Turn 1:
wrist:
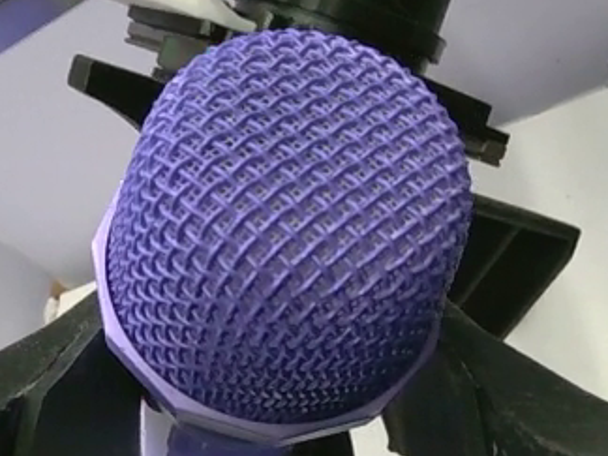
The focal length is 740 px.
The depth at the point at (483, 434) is 7.9 cm.
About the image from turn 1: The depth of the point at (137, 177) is 9.2 cm.
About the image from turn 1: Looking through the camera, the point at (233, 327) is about 9.0 cm away.
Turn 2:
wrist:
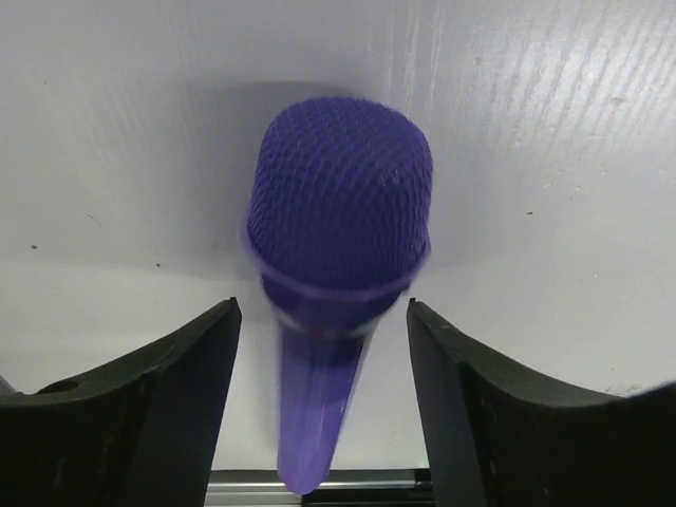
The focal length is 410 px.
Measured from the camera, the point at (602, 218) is 14.3 cm away.
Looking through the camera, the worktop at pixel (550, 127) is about 12.1 cm away.
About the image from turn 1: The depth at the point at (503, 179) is 63.9 cm.
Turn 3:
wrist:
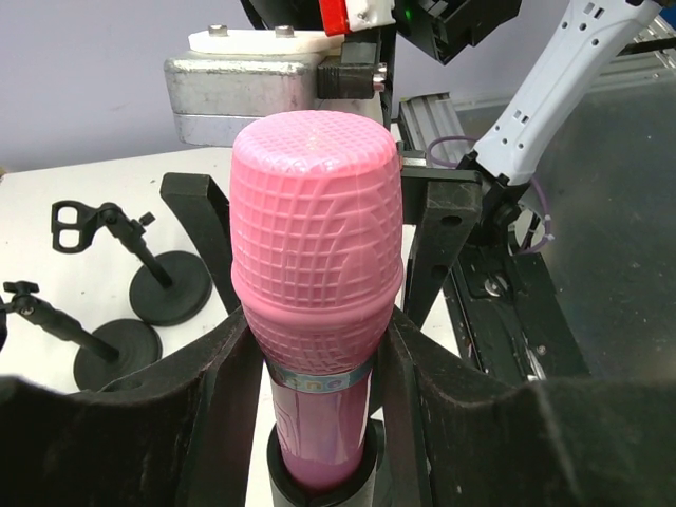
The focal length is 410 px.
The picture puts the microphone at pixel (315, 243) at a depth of 9.0 cm.
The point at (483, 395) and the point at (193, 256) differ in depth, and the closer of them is the point at (483, 395).
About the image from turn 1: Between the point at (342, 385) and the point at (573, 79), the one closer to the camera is the point at (342, 385).
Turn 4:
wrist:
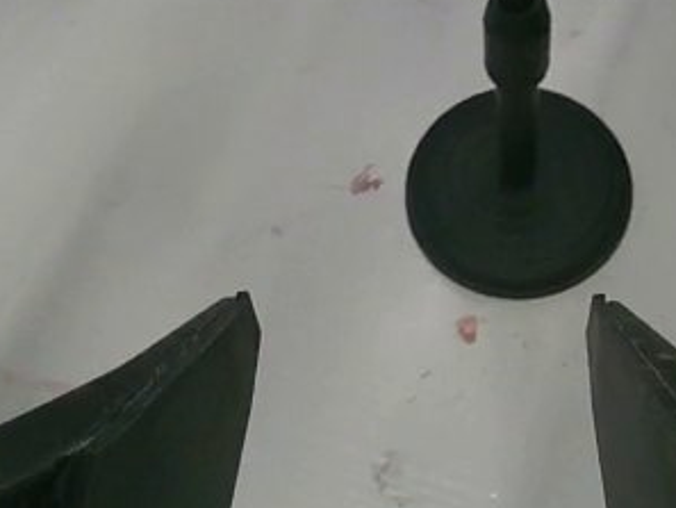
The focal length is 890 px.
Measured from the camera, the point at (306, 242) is 44.5 cm away.
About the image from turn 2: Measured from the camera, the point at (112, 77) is 11.1 cm away.
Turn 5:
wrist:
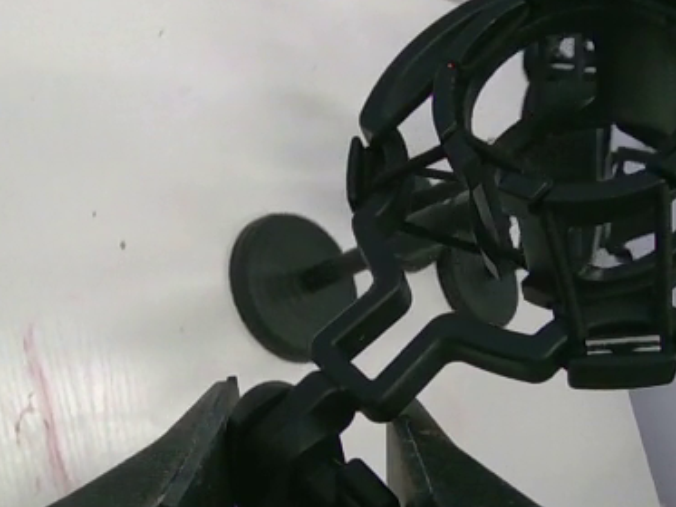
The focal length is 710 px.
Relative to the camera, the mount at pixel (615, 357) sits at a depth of 11.3 cm.
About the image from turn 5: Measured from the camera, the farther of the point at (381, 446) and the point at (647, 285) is the point at (381, 446).
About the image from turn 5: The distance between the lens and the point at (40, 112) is 42.2 cm.
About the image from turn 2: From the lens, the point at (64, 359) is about 20.1 cm away.
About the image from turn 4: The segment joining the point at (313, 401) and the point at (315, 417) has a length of 0.7 cm.
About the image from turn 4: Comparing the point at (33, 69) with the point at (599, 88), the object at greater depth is the point at (33, 69).
